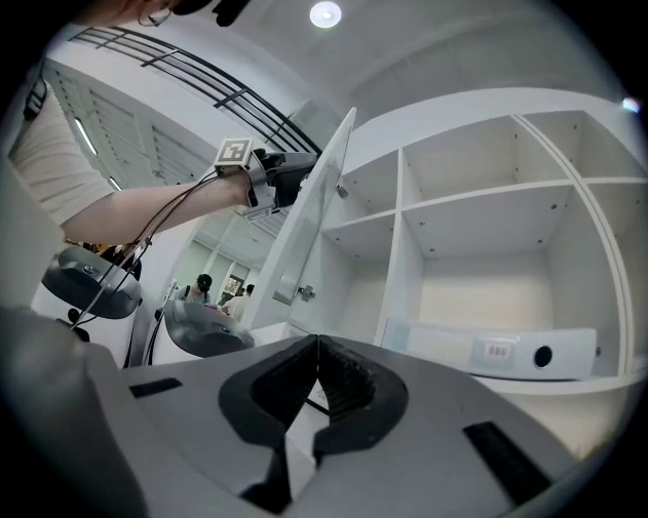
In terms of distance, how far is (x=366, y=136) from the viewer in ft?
4.608

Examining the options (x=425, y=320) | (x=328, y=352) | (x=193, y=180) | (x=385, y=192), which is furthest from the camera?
(x=193, y=180)

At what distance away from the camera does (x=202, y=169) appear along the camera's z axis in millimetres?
1708

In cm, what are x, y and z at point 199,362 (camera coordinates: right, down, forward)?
(-5.9, 4.9, 5.3)

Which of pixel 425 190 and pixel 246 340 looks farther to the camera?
pixel 246 340

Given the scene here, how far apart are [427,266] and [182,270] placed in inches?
239.45

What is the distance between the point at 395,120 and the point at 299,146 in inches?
60.56

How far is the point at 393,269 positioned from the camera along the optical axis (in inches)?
10.91

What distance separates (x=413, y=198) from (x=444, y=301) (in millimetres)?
320

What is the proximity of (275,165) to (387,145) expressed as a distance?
46.30 inches

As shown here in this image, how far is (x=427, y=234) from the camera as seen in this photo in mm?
360

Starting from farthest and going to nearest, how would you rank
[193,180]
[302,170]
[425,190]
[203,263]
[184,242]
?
[203,263]
[193,180]
[184,242]
[425,190]
[302,170]

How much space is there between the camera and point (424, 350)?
0.180 meters

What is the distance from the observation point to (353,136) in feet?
5.622

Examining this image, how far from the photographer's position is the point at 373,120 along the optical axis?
1591 millimetres

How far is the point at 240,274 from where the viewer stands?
576.9 cm

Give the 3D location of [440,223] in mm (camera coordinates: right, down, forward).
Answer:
(274, -85, 312)

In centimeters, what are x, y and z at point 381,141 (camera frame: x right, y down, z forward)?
(49.5, -101.6, 110.0)

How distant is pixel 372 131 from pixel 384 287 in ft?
5.698

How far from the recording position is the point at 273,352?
79 mm

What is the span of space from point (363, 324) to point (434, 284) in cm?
27.5

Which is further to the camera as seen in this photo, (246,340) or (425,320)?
(246,340)

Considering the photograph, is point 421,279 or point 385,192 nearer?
point 421,279
